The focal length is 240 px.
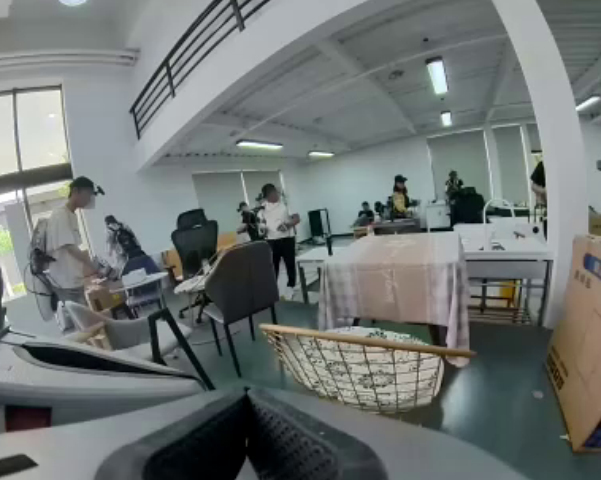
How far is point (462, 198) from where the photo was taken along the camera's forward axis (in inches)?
162.24

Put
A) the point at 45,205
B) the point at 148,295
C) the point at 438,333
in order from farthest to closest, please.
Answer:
the point at 45,205, the point at 148,295, the point at 438,333

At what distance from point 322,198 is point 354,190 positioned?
0.908 meters

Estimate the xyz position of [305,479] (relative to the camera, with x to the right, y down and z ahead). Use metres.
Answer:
(0.006, 0.077, 0.057)

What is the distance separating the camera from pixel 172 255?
12.345ft

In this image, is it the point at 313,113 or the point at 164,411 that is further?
the point at 313,113

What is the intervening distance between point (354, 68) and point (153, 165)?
12.480ft

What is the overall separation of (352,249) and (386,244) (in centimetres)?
19.2

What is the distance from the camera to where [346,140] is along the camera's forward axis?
6.186 meters

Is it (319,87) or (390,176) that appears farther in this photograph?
(390,176)

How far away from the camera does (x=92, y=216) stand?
10.317 ft

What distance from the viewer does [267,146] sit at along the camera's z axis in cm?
461.5

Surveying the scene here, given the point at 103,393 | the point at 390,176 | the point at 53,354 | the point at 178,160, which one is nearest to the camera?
the point at 103,393

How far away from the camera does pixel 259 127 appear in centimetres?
414.2

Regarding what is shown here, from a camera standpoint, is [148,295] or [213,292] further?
[148,295]

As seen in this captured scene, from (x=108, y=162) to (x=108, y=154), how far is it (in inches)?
6.08

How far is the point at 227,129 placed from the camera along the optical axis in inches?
152.82

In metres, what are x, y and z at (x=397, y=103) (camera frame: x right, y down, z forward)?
(1.826, -2.480, 4.157)

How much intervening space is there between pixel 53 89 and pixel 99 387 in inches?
232.10

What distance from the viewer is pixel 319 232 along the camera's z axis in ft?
22.741

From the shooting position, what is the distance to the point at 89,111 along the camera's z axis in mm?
3044

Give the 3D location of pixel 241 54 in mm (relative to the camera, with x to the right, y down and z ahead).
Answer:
(-489, -1861, 2054)

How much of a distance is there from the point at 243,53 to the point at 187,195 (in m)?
3.276
